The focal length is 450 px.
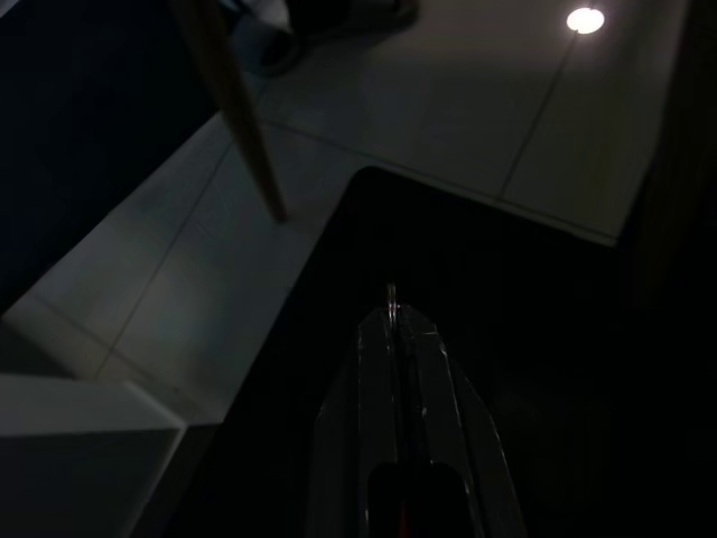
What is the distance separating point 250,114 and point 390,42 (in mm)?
489

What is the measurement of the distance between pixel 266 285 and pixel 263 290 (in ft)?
0.038

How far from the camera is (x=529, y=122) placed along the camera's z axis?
0.825 meters

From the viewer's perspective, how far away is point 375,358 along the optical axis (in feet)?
0.273

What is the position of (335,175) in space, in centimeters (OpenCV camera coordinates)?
(-4.8, -18.9, 89.5)

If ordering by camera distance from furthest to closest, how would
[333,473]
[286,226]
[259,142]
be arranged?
[286,226]
[259,142]
[333,473]

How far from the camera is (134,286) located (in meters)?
0.952

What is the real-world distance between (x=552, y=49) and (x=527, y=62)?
0.051 m

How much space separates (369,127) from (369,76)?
0.124 m

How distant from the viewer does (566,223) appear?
2.505 feet

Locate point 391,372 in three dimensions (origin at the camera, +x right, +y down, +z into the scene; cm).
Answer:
(0.6, 1.8, 8.0)

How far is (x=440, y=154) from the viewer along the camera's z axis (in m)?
0.853

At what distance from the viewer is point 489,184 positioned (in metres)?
0.818

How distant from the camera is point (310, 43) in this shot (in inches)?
39.41

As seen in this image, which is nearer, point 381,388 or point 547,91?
point 381,388

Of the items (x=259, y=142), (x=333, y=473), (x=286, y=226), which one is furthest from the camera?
(x=286, y=226)

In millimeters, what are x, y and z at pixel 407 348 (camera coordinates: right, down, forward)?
(9, 14, 84)

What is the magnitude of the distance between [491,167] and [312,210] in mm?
348

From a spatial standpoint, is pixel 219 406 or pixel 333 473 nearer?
pixel 333 473

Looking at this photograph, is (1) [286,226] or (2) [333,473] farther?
(1) [286,226]

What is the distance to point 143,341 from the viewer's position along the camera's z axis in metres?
0.901

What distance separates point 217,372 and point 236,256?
0.230 metres

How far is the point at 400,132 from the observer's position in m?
0.883
